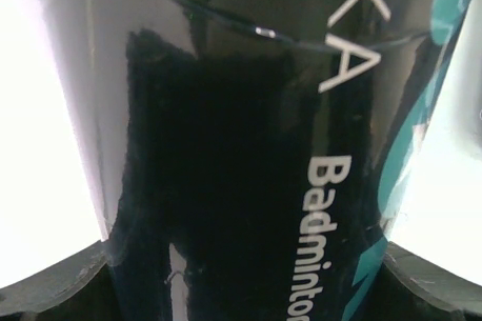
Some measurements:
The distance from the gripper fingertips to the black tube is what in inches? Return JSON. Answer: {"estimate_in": 4.0}
